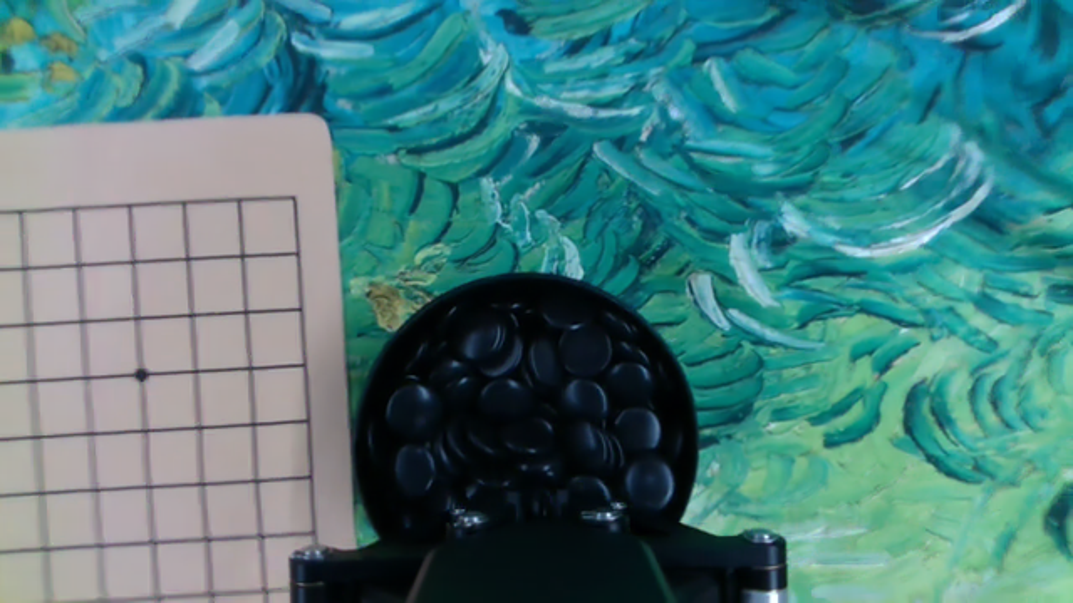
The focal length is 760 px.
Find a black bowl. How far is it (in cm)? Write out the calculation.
Position in the image: (527, 417)
Opposite edges: (357, 417), (690, 390)
Apparent span = sqrt((690 - 357)^2 + (417 - 390)^2) = 334 px
Real span: about 12.6 cm
Depth = focal length * real span / apparent span = 760 * 12.6 / 334 = 28.7 cm
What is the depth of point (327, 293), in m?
0.324
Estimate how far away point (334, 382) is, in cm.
32.5
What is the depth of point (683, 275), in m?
0.329
